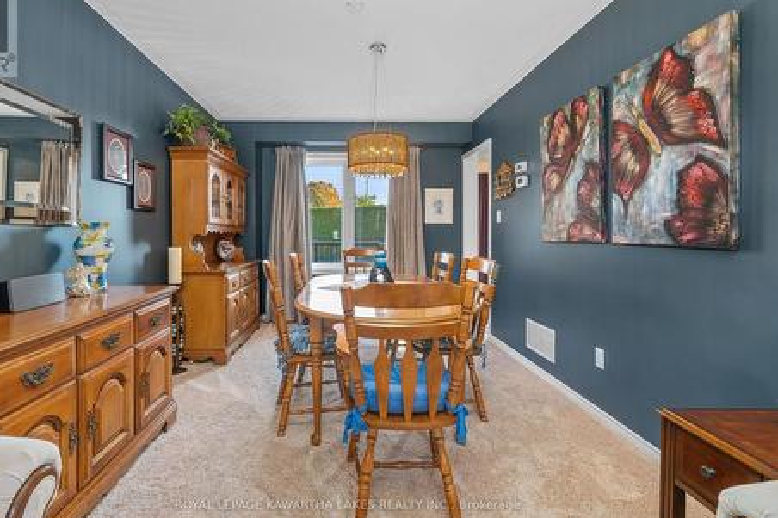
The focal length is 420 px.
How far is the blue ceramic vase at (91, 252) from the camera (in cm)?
215.0
